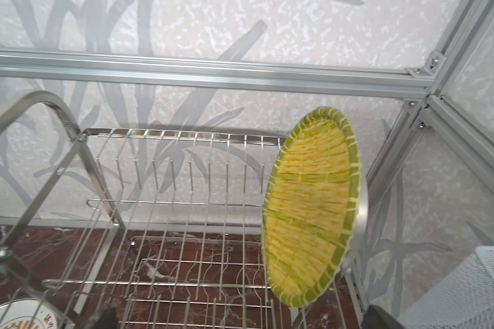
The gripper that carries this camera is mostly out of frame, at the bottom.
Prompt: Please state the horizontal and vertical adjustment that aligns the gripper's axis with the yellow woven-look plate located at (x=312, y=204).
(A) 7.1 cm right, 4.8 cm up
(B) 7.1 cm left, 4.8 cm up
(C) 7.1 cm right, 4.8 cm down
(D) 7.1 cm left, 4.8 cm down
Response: C

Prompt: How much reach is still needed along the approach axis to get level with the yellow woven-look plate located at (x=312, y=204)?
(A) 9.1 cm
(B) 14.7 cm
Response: B

